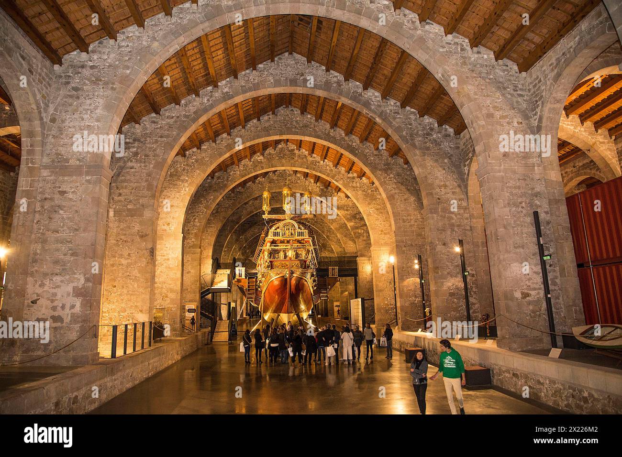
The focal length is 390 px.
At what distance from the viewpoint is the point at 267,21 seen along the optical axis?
473 inches

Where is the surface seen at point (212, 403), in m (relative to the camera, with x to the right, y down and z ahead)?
(-1.72, 3.05, 6.80)

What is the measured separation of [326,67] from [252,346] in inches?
489

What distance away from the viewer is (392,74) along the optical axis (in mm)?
12633

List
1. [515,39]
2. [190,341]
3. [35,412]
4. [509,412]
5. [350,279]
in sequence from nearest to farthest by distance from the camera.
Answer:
1. [35,412]
2. [509,412]
3. [515,39]
4. [190,341]
5. [350,279]

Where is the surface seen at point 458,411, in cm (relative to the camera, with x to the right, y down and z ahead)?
(223, 277, 588)

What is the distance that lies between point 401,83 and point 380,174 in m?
4.64

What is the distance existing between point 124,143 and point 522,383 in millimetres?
13200

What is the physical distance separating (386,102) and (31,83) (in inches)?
413

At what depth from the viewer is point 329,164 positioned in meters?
20.9

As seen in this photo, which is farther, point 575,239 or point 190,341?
point 190,341

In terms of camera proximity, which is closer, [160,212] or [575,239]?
[575,239]

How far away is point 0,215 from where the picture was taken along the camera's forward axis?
15203mm

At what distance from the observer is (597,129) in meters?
13.6

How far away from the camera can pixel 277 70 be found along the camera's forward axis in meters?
14.2

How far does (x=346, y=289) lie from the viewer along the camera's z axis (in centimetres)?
3167

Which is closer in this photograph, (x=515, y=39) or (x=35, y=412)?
(x=35, y=412)

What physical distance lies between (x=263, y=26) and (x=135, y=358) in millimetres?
10177

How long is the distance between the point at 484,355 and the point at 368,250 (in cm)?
1591

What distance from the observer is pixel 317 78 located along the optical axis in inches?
561

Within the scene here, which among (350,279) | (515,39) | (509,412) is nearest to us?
(509,412)

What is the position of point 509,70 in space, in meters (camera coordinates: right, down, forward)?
(5.00, -3.99, 9.80)

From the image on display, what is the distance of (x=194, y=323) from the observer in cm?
1786
